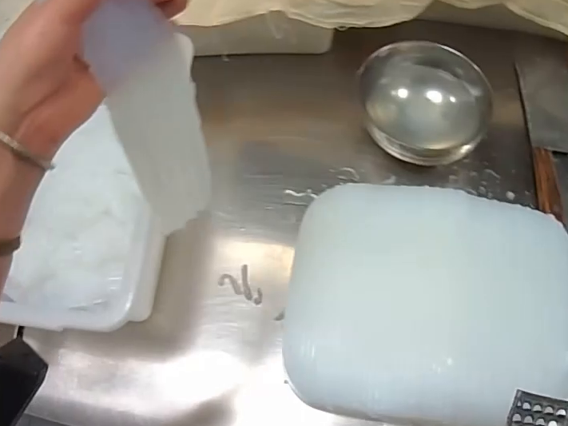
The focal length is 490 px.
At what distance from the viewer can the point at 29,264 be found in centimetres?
56.2

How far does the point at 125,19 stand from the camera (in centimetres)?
25.3

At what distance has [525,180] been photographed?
0.61 metres

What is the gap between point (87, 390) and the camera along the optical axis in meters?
0.55

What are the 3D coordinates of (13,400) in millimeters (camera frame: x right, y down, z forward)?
(-154, 103, 235)

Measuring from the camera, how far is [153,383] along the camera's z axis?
556 millimetres

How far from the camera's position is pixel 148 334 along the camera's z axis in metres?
0.59

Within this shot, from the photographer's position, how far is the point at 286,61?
729 mm

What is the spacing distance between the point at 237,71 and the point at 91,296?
1.212 feet

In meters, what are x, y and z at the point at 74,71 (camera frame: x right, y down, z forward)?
(-0.107, -0.078, 0.235)

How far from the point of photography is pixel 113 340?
0.58 meters

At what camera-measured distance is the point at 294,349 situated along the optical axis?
0.49 m

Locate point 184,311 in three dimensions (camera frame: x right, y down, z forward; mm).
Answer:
(-123, 121, 593)
